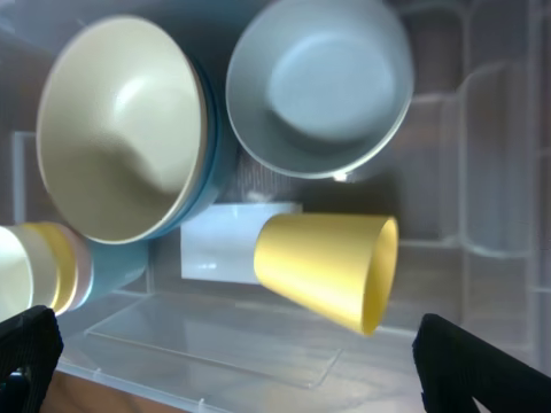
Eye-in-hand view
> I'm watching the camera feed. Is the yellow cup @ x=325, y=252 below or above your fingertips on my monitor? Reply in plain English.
In the image, the yellow cup @ x=325, y=252 is above the fingertips.
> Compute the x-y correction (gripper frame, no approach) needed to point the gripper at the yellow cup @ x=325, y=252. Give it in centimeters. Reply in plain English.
The sideways and vertical offset from the gripper's axis to the yellow cup @ x=325, y=252 is 5.7 centimeters right and 5.2 centimeters down.
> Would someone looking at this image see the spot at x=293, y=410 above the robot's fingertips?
No.
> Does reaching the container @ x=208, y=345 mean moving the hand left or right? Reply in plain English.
The container @ x=208, y=345 lies to the gripper's left.
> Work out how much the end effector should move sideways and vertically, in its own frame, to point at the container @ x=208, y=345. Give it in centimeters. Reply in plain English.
The in-plane displacement from the gripper axis to the container @ x=208, y=345 amounts to 2.5 centimeters left and 20.7 centimeters down.
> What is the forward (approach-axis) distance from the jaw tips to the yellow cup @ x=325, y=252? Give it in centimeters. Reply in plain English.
Only counting the approach direction, the yellow cup @ x=325, y=252 is forward of the fingertip plane by 12.7 centimeters.
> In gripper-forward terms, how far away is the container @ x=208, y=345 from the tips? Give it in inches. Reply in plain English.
The forward offset of the container @ x=208, y=345 from the gripper's fingertips along the gripper's pointing direction is 8.0 inches.
